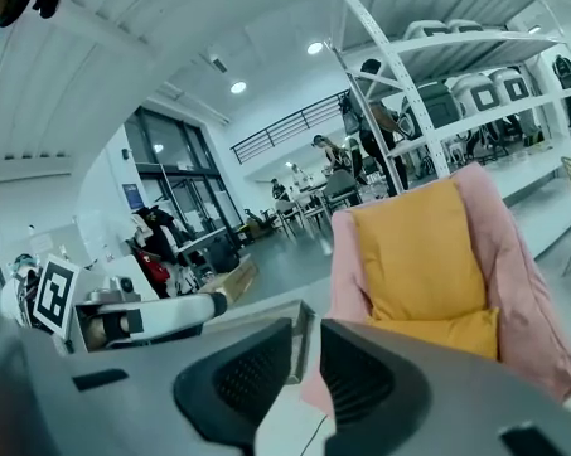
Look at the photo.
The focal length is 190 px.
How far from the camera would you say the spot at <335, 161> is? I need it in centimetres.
311.7cm
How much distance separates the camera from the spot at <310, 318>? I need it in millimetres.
1512mm
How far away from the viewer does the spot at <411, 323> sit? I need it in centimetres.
41.6cm
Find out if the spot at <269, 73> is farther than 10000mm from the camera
no
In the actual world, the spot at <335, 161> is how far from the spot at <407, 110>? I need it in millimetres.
2439mm
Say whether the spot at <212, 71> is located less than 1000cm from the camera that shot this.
yes
